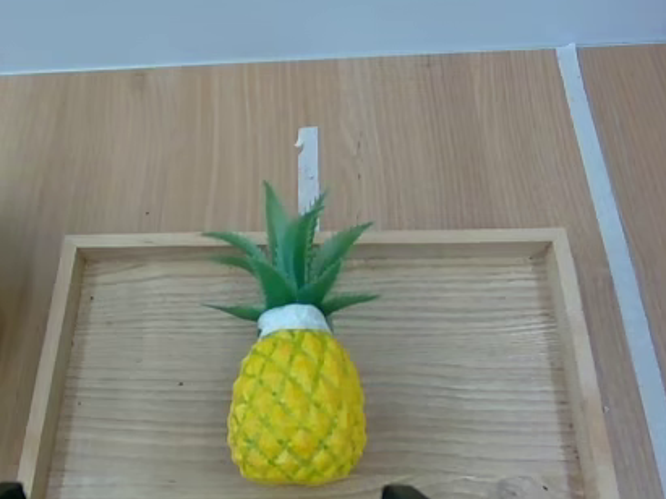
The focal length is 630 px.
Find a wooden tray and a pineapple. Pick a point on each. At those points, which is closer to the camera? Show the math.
Wooden tray: pixel (472, 355), depth ≈ 30.6 cm
Pineapple: pixel (295, 412), depth ≈ 24.1 cm
Comparison: 24.1 < 30.6
Closer to the camera: pineapple
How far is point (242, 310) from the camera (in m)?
0.286
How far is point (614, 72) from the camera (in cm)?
38.3
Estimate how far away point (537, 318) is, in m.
0.311
